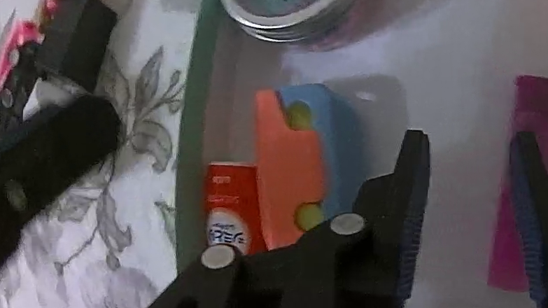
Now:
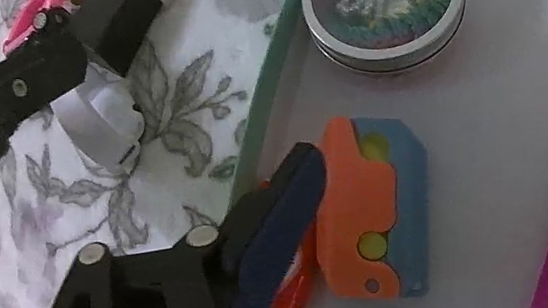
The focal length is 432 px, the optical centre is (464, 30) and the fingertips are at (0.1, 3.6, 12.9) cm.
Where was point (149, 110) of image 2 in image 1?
[117, 117]
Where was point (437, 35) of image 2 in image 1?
out of view
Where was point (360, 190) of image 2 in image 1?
[291, 162]
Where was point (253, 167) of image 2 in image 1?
[197, 154]
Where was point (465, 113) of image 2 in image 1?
[397, 62]
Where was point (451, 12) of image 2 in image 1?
out of view
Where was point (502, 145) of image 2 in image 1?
[439, 94]
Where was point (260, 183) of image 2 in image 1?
[205, 167]
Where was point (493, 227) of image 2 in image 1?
[438, 184]
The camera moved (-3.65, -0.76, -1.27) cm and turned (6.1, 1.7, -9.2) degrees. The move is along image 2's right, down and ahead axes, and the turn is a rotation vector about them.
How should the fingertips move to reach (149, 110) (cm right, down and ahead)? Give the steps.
In image 1: (117, 117)
Lens distortion: too large to triangulate
Estimated depth ≈ 17.5 cm
Right of the camera ≈ -16.1 cm
Down from the camera ≈ 4.1 cm
Offset = (right, down, depth) − fingertips = (-16.1, 4.1, 17.5) − (0.1, 3.6, 12.9) = (-16.2, 0.5, 4.6) cm
Would the fingertips close on that exact spot? no
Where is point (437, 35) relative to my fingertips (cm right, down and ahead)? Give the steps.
In image 1: out of view, so can't triangulate
Estimated depth ≈ 16.3 cm
Right of the camera = (x − centre x) × depth ÷ focal length = (437 − 464) × 16.3 ÷ 432 = -1.0 cm
Down from the camera = (y − centre y) × depth ÷ focal length = (35 − 30) × 16.3 ÷ 432 = 0.2 cm
Offset = (right, down, depth) − fingertips = (-1.0, 0.2, 16.3) − (0.1, 3.6, 12.9) = (-1.1, -3.4, 3.4) cm
Would the fingertips close on that exact spot? no
